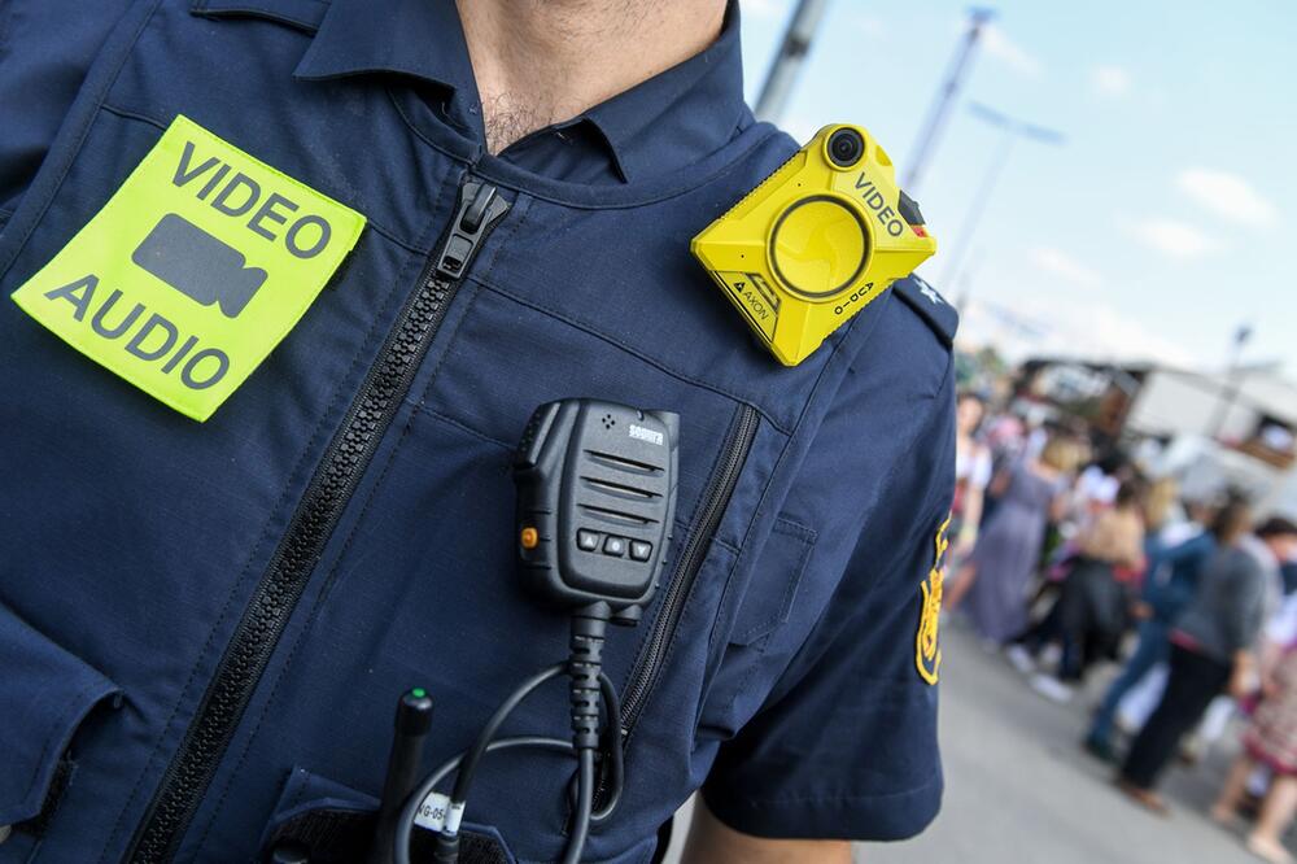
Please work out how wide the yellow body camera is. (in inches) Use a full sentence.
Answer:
The real width of the yellow body camera is roughly 2.6 inches.
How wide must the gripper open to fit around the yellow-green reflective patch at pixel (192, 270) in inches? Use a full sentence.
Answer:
The width of the yellow-green reflective patch at pixel (192, 270) is 3.6 inches.
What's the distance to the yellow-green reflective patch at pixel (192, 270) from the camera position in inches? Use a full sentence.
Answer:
Looking through the camera, the yellow-green reflective patch at pixel (192, 270) is about 25.6 inches away.
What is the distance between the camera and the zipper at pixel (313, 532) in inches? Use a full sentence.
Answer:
The distance between the camera and the zipper at pixel (313, 532) comes out to 25.4 inches.
